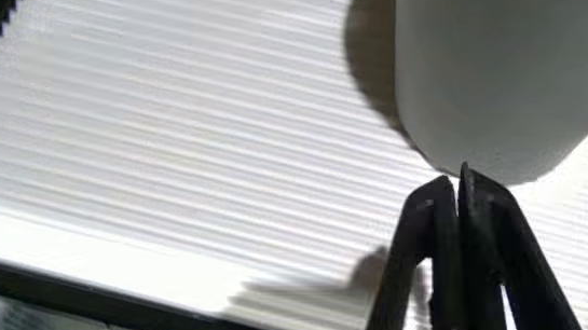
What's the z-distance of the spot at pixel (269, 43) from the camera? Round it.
23 cm
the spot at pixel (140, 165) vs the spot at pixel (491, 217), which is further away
the spot at pixel (140, 165)
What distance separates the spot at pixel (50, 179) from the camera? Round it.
21 cm
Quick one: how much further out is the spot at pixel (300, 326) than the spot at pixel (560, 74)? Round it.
5 cm
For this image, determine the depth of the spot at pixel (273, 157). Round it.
21 cm
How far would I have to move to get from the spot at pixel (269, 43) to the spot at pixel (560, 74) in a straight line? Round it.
11 cm
